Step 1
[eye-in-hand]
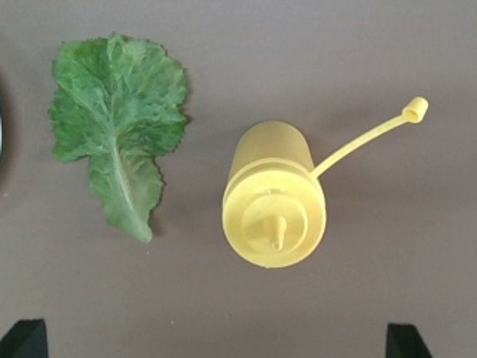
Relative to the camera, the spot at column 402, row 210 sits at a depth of 50 cm.
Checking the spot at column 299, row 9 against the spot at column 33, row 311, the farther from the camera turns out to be the spot at column 33, row 311.
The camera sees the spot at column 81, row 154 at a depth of 49 cm.
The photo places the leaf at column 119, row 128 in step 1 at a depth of 48 cm.
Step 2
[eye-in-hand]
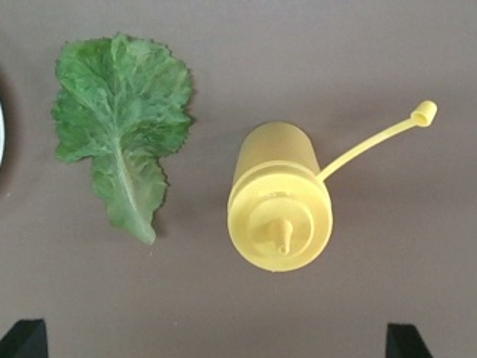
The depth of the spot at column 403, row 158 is 49 cm.
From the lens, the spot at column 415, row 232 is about 51 cm away.
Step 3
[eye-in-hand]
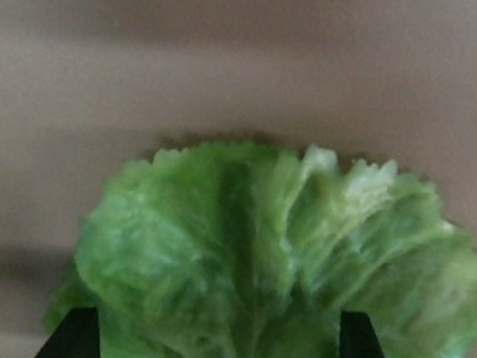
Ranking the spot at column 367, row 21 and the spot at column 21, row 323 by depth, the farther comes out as the spot at column 21, row 323.
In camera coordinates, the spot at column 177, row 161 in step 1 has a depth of 51 cm.
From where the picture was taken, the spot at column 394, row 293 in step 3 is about 15 cm away.
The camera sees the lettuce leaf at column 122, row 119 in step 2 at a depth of 48 cm.
